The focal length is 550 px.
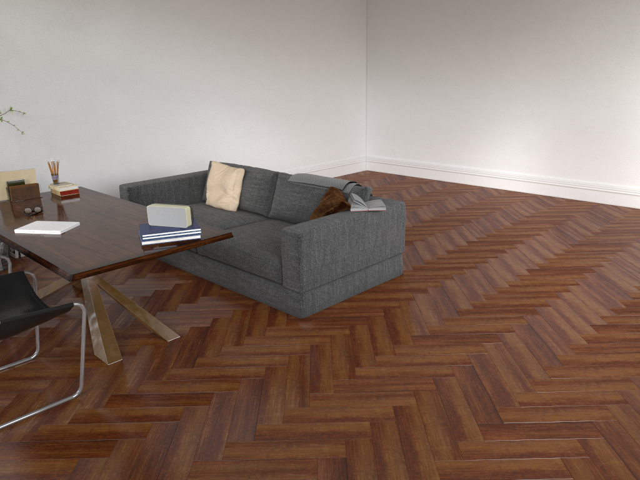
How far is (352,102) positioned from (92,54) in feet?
14.2

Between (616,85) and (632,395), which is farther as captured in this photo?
(616,85)

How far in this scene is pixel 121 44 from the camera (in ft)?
20.3

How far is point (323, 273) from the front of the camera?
4.06m

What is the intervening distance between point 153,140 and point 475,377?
500 centimetres

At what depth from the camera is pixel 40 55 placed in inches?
222

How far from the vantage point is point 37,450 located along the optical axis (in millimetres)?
2662

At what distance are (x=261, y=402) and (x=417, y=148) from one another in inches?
260

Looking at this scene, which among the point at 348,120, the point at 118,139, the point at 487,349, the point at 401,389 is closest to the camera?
the point at 401,389

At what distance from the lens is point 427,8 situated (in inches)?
320

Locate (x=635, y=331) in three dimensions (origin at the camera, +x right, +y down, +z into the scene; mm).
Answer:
(2112, 531, 3704)

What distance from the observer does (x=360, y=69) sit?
29.7ft

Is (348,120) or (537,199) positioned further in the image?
(348,120)

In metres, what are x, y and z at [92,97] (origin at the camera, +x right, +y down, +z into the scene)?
(-2.49, -1.69, 6.08)

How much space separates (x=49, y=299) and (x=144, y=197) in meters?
1.51

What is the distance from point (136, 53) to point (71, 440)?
16.1ft

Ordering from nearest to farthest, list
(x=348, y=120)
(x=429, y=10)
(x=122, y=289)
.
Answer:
(x=122, y=289), (x=429, y=10), (x=348, y=120)

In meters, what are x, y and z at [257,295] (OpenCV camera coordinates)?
(-0.48, 0.34, 4.30)

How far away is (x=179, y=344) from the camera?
3.66 metres

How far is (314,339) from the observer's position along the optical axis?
3.68 metres

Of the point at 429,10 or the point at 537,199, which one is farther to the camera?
the point at 429,10

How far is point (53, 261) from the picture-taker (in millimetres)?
2993

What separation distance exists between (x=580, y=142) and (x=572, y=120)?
302 millimetres
